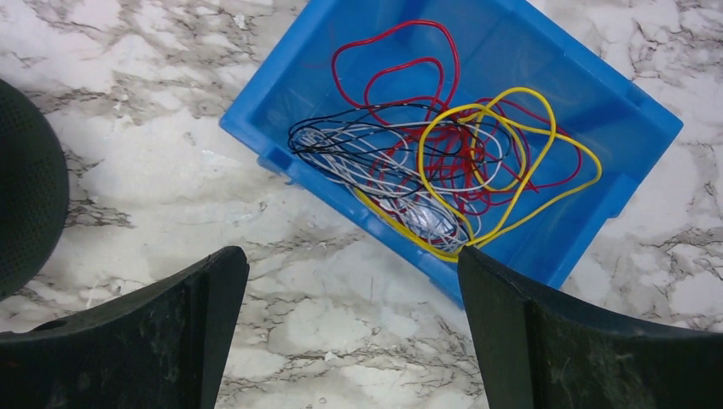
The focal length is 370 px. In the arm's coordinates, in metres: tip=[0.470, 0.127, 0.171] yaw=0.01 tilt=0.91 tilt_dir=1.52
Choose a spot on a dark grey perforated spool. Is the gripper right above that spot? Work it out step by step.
Dark grey perforated spool: pixel (33, 172)
Going straight down, the gripper lands at: (345, 237)
Error right in the picture ≈ -0.241 m
Error up in the picture ≈ 0.053 m
Picture right, in the arm's axes = (cos(yaw), sin(yaw)) = (cos(0.01), sin(0.01)) = (1.000, 0.010)
Picture up, in the arm's axes = (-sin(yaw), cos(yaw)) = (-0.010, 1.000)
Move = error right × picture right + error up × picture up = -0.241 × (1.000, 0.010) + 0.053 × (-0.010, 1.000) = (-0.242, 0.051) m
Goal = tip + move = (0.470, 0.127) + (-0.242, 0.051) = (0.228, 0.178) m
Length of the move = √((-0.242)² + 0.051²) = 0.247 m
Lined up (within 0.02 m)? 0.247 ≥ 0.02, so no
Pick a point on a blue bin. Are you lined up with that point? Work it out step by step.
Blue bin: pixel (518, 51)
Going straight down, the gripper lands at: (345, 237)
Error right in the picture ≈ 0.103 m
Error up in the picture ≈ 0.112 m
Picture right, in the arm's axes = (cos(yaw), sin(yaw)) = (cos(0.01), sin(0.01)) = (1.000, 0.010)
Picture up, in the arm's axes = (-sin(yaw), cos(yaw)) = (-0.010, 1.000)
Move = error right × picture right + error up × picture up = 0.103 × (1.000, 0.010) + 0.112 × (-0.010, 1.000) = (0.102, 0.113) m
Goal = tip + move = (0.470, 0.127) + (0.102, 0.113) = (0.572, 0.240) m
Length of the move = √(0.102² + 0.113²) = 0.152 m
Lined up (within 0.02 m)? 0.152 ≥ 0.02, so no
